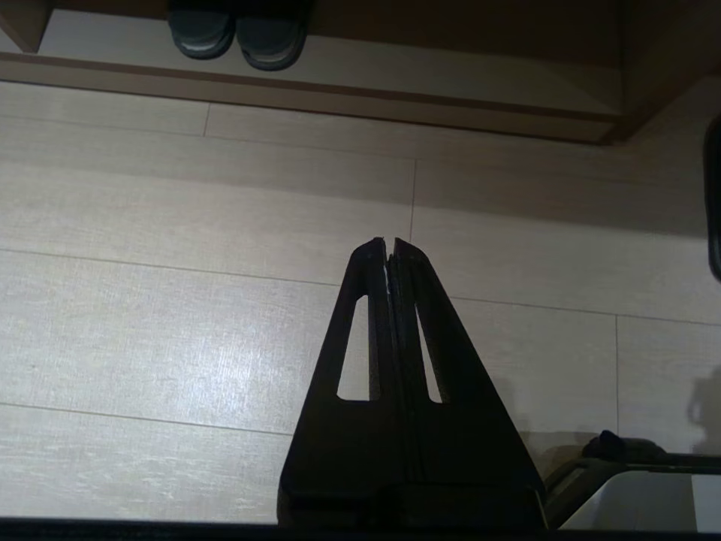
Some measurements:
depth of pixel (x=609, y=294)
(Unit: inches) 26.6
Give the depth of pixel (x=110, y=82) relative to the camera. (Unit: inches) 26.3
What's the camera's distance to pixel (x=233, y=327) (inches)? 24.9
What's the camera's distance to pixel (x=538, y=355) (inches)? 25.6
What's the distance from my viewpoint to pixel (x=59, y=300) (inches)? 24.7
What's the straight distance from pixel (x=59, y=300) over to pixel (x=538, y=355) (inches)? 25.1
